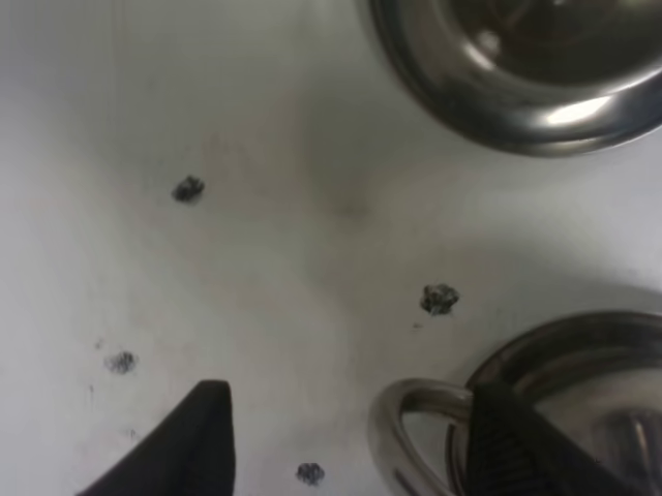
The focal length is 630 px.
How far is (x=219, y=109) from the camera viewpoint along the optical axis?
7.14 inches

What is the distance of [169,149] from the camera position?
7.40 inches

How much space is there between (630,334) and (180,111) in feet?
0.462

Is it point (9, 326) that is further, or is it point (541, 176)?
point (9, 326)

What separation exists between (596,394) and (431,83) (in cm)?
9.0

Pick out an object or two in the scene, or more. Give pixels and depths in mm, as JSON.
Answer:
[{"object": "loop handle", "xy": [401, 434], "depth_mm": 202}]

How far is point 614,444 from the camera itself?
0.154 metres

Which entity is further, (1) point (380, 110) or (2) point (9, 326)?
(2) point (9, 326)

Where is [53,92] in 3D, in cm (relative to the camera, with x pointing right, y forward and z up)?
(-8.5, 19.0, 4.8)

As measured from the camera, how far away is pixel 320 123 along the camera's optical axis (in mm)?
177

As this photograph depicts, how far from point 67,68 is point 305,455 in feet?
0.467

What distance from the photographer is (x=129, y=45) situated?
181 mm

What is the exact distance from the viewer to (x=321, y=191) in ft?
0.600

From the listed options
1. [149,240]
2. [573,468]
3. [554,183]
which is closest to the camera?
[573,468]

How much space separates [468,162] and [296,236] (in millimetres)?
54

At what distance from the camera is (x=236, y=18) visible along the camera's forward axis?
0.173 meters

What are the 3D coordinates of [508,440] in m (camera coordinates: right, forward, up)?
(0.026, 0.095, -0.028)

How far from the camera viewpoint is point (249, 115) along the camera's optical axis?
18.0cm
